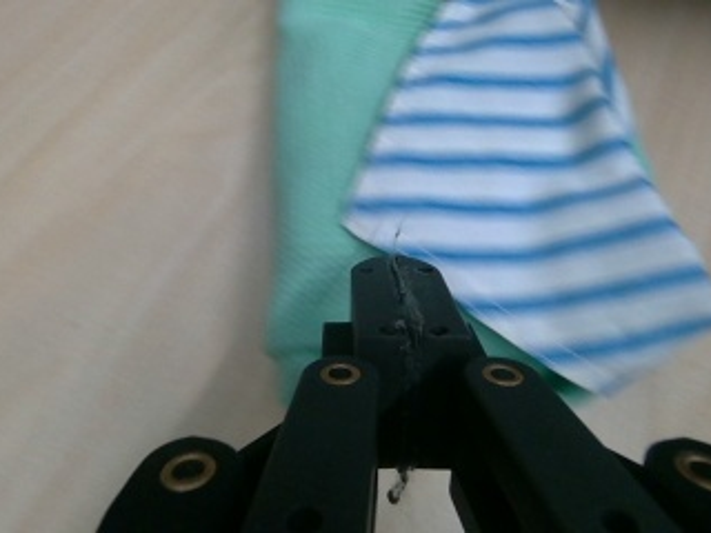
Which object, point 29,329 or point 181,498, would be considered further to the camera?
point 29,329

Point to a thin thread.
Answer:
(401, 236)

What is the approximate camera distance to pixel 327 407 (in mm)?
64

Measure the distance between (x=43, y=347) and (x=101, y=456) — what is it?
0.035 m

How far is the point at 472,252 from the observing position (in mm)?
155

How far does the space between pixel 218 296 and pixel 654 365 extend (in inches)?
5.50

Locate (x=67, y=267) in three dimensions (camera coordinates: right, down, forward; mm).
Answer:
(-87, 0, 143)

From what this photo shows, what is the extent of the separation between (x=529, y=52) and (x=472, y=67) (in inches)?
0.96

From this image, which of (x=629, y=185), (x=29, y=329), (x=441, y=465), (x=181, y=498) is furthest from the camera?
(x=629, y=185)

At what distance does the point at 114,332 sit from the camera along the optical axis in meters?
0.138

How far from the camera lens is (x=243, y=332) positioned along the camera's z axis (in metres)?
0.143

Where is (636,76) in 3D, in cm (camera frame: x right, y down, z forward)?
(11.6, -7.9, 20.0)

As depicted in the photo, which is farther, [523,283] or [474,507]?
[523,283]

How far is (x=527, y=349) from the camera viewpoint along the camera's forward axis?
142 millimetres

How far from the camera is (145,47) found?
17.5 centimetres

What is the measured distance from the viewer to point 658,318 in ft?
0.517

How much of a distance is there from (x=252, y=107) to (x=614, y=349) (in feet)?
0.479

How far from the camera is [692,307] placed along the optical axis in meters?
0.161
